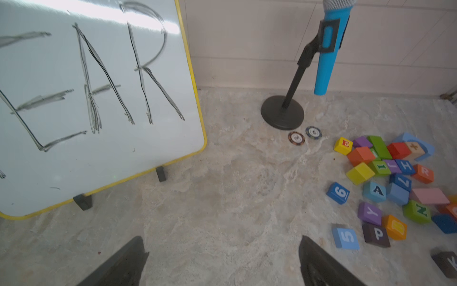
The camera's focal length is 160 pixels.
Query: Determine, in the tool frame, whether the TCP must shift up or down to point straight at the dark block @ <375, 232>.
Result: down
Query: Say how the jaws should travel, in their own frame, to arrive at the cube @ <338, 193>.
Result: right: 8.9 in, down: 4.7 in, forward: 7.0 in
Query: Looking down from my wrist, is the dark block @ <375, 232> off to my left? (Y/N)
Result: N
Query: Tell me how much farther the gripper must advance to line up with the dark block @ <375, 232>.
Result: around 4.8 in
